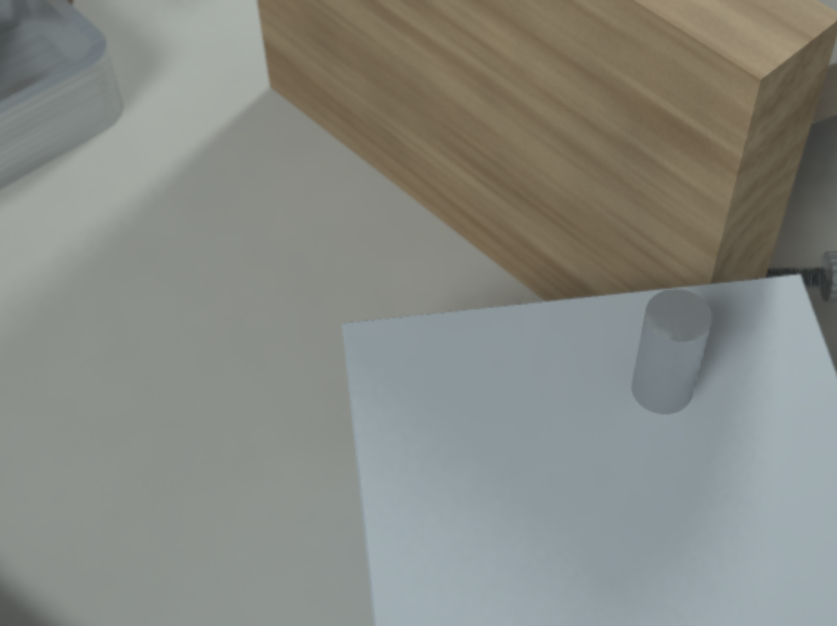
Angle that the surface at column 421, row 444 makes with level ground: 0°
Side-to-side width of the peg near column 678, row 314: 1.3cm
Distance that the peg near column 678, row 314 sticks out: 2.6cm
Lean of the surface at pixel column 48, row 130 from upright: 0°
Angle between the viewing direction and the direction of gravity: 37°
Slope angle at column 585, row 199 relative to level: 90°
